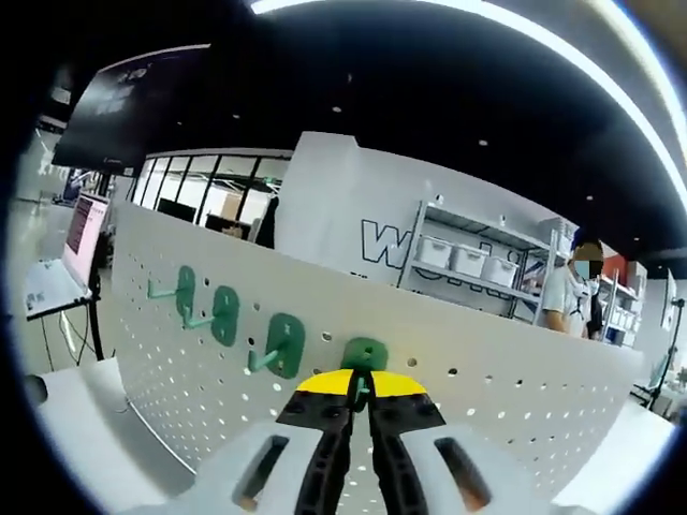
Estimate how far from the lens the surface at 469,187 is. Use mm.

2487 mm.

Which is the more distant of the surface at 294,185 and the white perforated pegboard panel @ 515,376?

The surface at 294,185 is the farther one.

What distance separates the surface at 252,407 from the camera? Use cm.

I'd estimate 13.5 cm.

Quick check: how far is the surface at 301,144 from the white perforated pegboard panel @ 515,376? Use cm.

Somewhere around 316.4 cm.

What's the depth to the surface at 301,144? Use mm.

The camera is 2662 mm from the surface at 301,144.

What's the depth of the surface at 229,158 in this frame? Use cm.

Somewhere near 350.7 cm.

